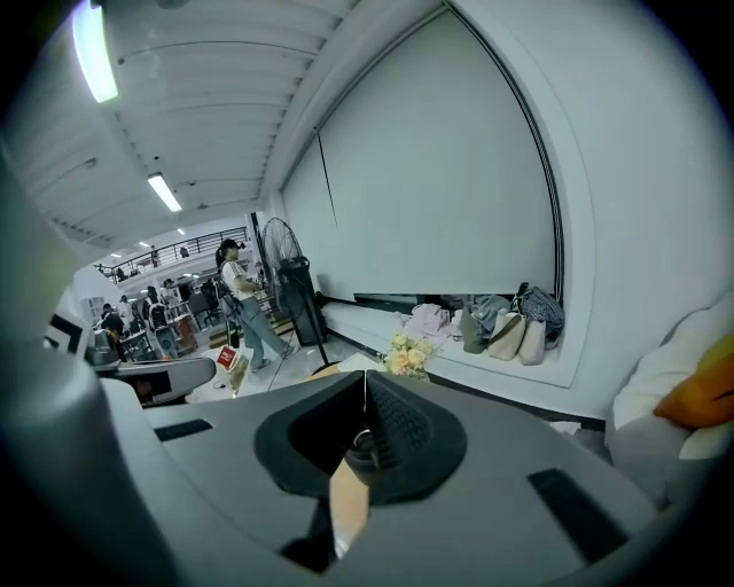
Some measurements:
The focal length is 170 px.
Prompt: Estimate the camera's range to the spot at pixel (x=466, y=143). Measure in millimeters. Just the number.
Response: 702

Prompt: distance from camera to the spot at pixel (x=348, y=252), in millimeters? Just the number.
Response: 1807

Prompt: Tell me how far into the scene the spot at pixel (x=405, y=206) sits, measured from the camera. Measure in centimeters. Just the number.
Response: 113.5

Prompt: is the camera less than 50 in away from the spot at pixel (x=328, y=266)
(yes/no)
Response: No.

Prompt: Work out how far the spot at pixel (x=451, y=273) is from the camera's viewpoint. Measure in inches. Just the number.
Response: 41.8

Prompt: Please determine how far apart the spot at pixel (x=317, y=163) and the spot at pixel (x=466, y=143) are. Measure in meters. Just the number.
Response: 1.660

